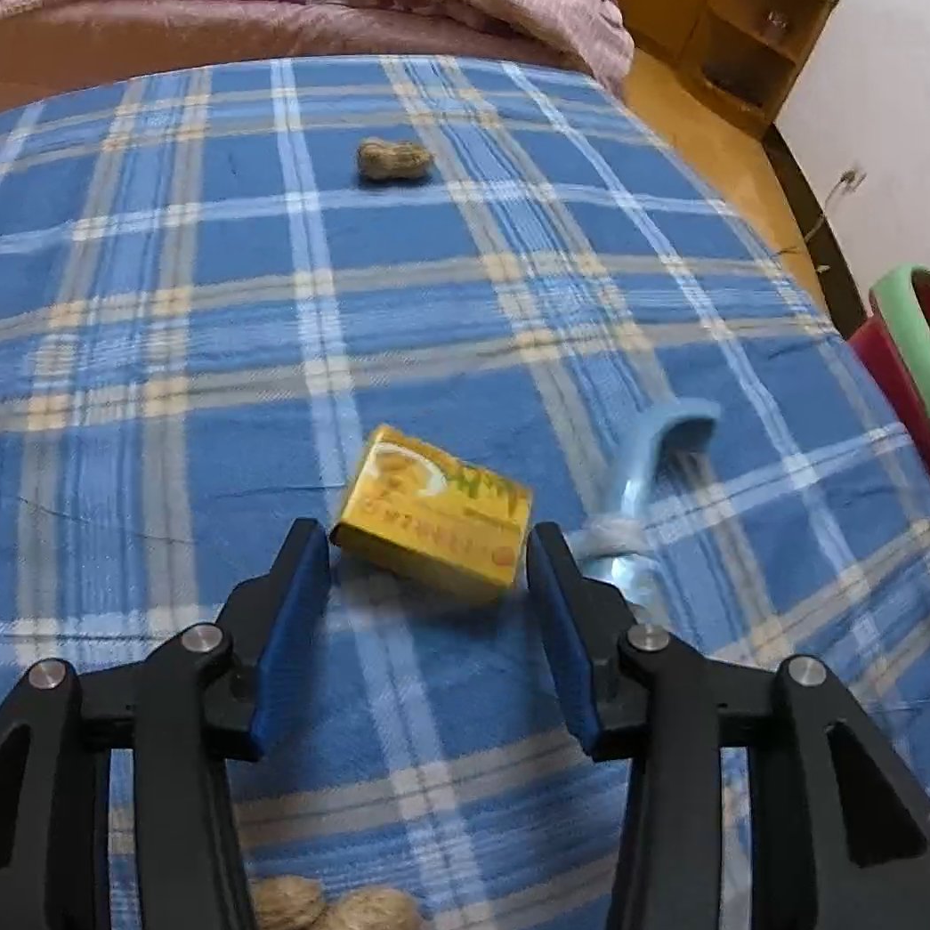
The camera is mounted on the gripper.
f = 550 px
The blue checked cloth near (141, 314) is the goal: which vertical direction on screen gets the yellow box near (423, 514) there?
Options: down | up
up
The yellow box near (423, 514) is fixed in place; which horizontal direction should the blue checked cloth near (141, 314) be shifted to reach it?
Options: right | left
right
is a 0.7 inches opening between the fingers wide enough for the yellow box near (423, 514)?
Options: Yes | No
No
